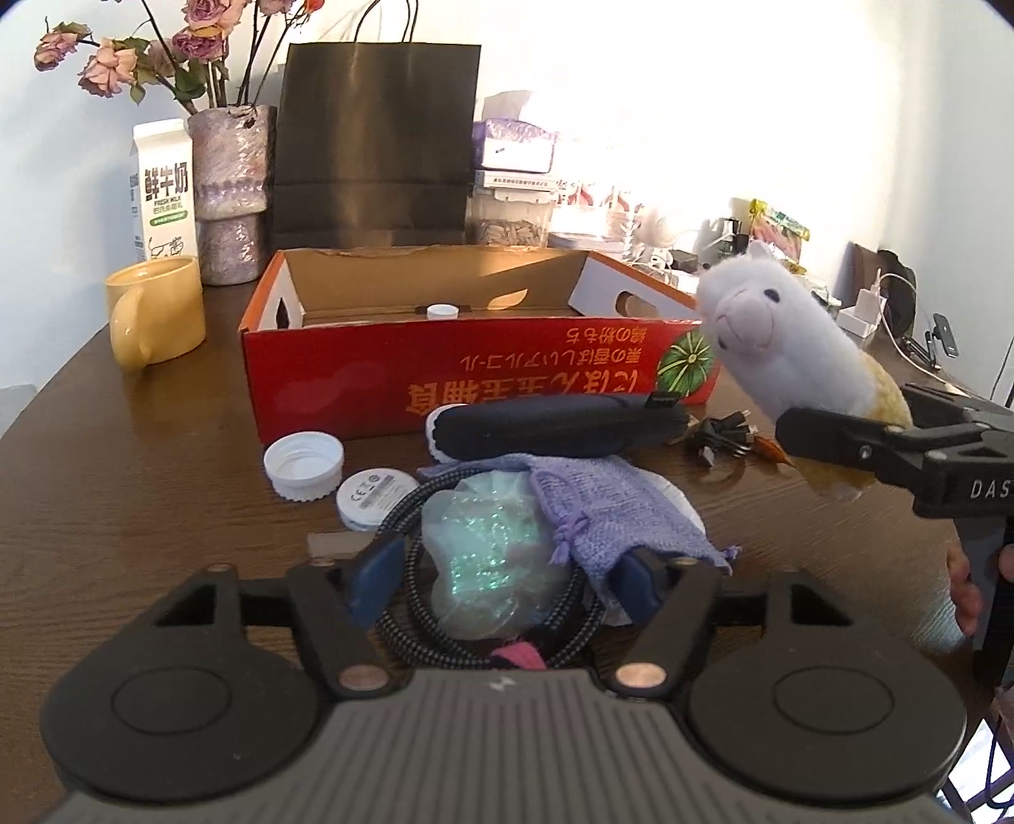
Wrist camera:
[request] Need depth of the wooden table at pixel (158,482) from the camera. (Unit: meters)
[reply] 0.21 meters.
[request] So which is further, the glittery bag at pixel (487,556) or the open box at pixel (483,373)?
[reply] The open box.
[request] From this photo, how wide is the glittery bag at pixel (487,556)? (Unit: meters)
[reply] 0.04 meters.
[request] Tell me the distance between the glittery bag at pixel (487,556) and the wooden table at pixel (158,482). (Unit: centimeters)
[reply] 20 centimeters.
